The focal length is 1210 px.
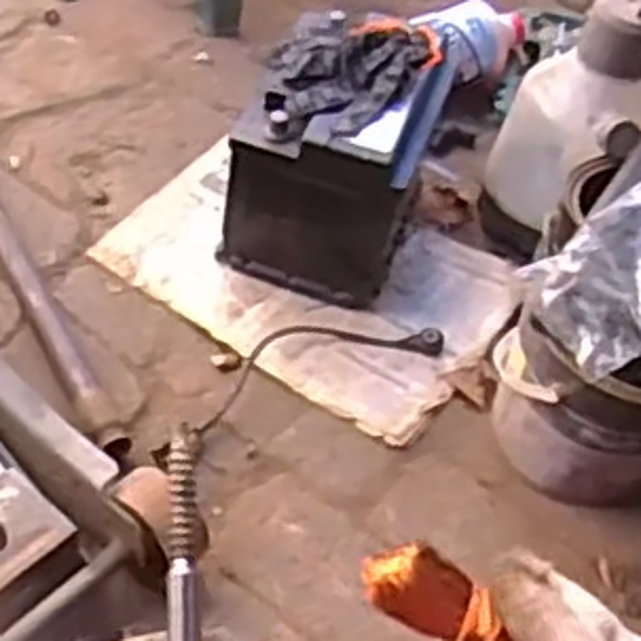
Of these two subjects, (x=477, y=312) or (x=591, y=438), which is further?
(x=477, y=312)

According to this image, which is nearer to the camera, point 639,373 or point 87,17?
point 639,373

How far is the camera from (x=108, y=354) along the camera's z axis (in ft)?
3.592

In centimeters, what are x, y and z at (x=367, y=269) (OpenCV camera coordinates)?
(4.3, -4.8, 115.3)

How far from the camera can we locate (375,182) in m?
1.062

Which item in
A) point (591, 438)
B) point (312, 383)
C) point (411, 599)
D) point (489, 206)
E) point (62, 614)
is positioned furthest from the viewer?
point (489, 206)

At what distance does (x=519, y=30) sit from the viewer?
55.20 inches

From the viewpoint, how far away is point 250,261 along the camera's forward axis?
1172mm

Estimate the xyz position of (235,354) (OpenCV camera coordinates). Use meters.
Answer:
(-0.079, 0.031, 1.117)

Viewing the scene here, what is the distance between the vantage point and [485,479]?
3.603 ft

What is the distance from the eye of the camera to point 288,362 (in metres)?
1.127

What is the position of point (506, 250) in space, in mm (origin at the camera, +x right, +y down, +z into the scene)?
(187, -71, 1255)

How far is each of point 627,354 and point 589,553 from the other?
0.609 feet

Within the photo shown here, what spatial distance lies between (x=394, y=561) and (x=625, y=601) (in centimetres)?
74.3

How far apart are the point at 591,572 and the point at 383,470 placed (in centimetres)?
19.1

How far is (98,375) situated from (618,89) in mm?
541

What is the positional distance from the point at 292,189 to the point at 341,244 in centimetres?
7.8

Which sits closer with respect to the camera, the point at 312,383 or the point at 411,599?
the point at 411,599

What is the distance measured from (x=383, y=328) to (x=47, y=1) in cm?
58.1

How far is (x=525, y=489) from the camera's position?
106.3 centimetres

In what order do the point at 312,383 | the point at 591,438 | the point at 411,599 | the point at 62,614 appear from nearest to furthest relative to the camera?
1. the point at 411,599
2. the point at 62,614
3. the point at 591,438
4. the point at 312,383

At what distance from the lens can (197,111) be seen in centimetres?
132.7

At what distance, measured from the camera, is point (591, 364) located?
2.998 feet
